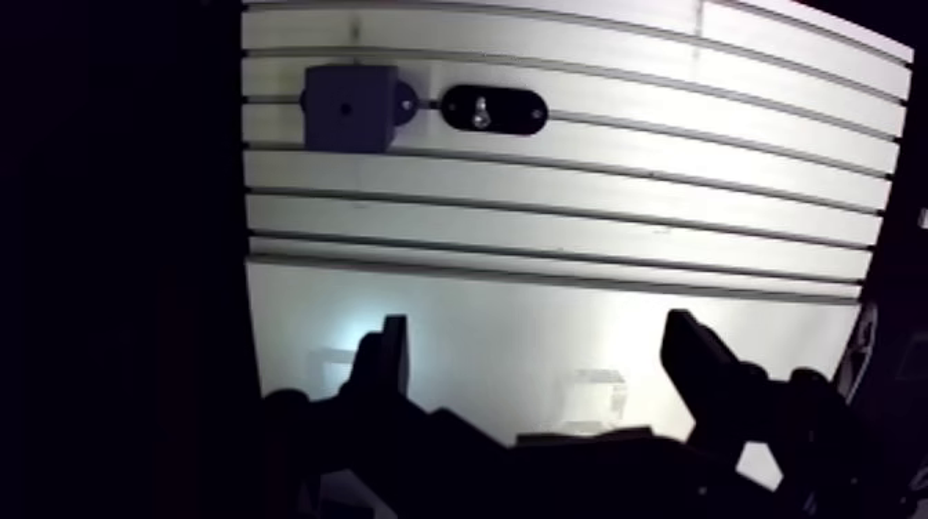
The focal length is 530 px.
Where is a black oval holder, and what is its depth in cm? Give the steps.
Pixel: (493, 109)
Endpoints: (435, 104), (548, 114)
Size in pixels = √((548 − 435)² + (114 − 104)²) = 113 px
Real size ≈ 11.1 cm
Depth = focal length × real size / size in pixels = 530 × 11.1 / 113 = 52.1 cm
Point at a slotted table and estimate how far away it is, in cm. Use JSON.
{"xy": [580, 207], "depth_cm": 54.2}
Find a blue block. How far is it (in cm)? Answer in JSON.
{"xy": [348, 108], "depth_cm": 44.5}
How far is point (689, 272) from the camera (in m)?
0.57
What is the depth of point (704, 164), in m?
0.52
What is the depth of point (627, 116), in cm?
50.2
